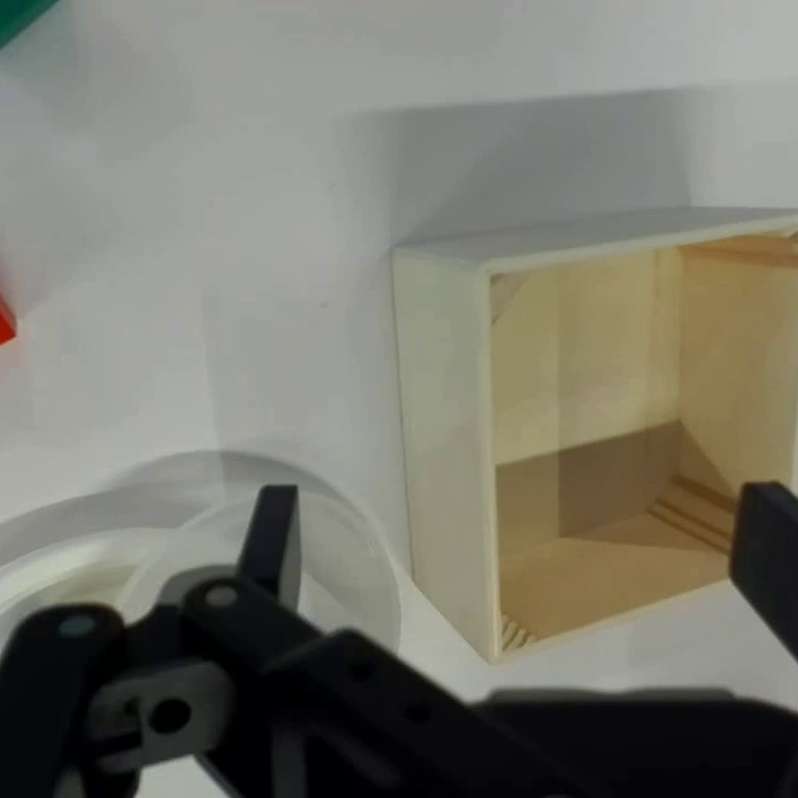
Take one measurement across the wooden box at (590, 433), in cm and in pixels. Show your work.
Real size ≈ 14.4 cm
Edges: (404, 446), (796, 420)
Apparent size = √((796 - 404)² + (446 - 420)²) = 393 px
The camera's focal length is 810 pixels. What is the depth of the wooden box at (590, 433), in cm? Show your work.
Distance = focal length · real size / apparent size = 810 · 14.4 / 393 = 29.7 cm
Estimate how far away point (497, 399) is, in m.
0.313
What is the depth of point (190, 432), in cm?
27.1
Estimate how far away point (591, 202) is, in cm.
30.8
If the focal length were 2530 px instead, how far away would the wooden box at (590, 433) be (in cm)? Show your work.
Distance = focal length · real size / apparent size = 2530 · 14.4 / 393 = 92.7 cm
